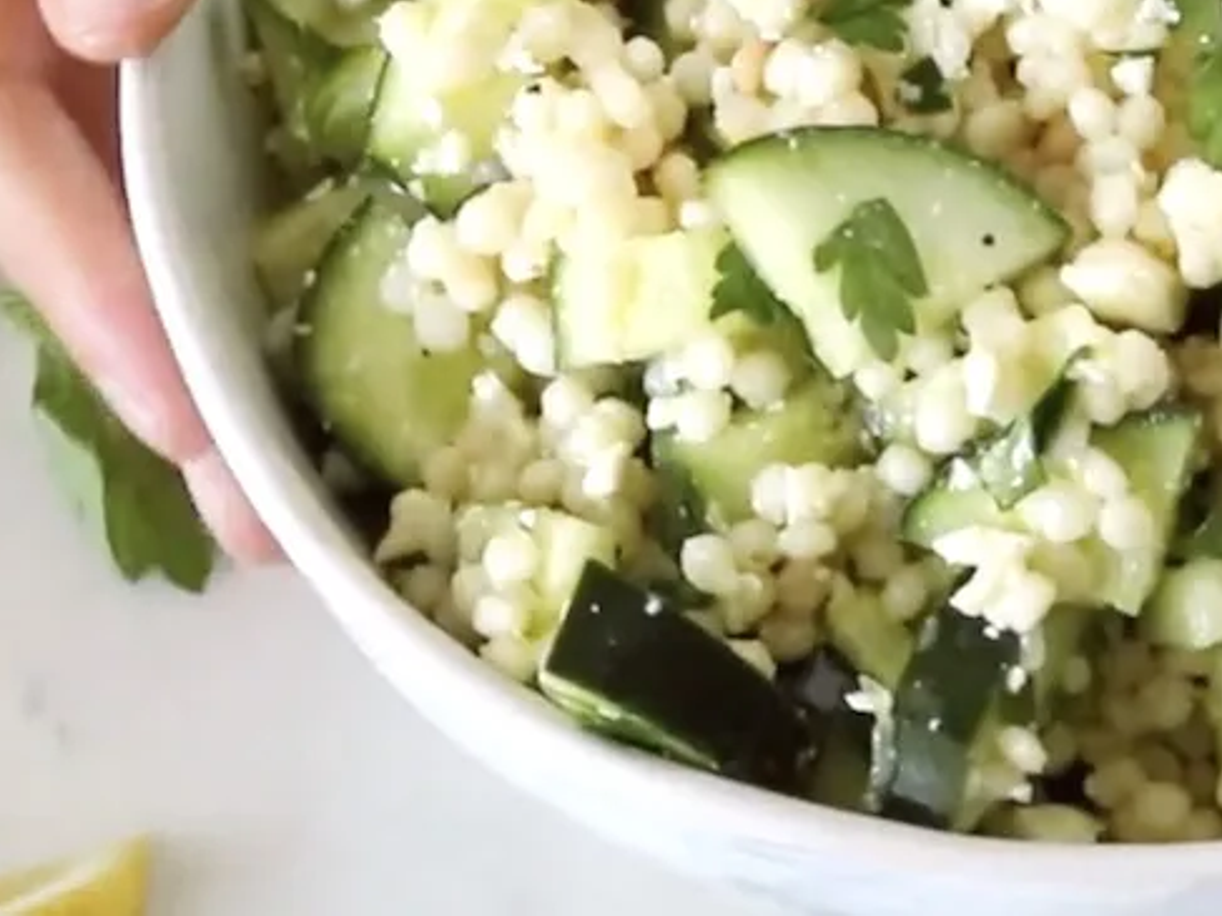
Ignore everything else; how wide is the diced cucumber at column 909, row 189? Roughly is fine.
roughly 3 centimetres
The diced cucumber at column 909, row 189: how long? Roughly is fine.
roughly 4 centimetres
